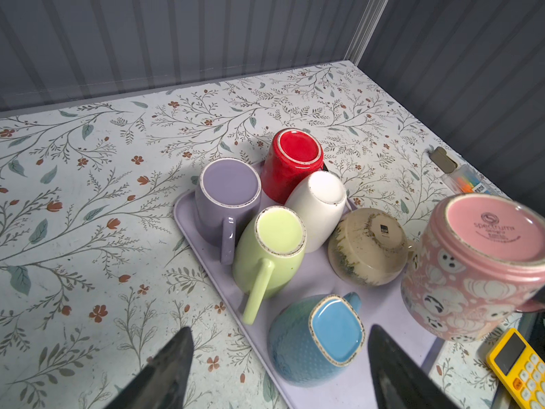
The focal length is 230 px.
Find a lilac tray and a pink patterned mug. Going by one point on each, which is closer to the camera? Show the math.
Lilac tray: pixel (347, 393), depth ≈ 27.2 cm
Pink patterned mug: pixel (491, 253), depth ≈ 17.4 cm
Depths: 17.4 < 27.2
Closer: pink patterned mug
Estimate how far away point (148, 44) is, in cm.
43.0
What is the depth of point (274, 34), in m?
0.572
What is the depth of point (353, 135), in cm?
55.5
